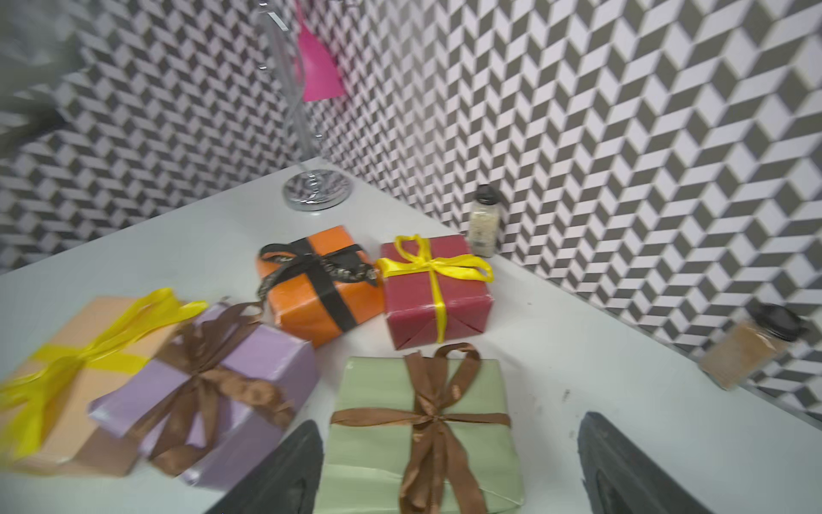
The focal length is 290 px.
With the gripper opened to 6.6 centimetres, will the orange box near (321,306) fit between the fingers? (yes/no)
no
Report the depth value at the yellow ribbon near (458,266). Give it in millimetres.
407 millimetres
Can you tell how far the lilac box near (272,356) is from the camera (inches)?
11.8 inches
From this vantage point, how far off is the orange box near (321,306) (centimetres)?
37.0 centimetres
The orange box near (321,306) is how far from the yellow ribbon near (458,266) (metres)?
0.191 metres
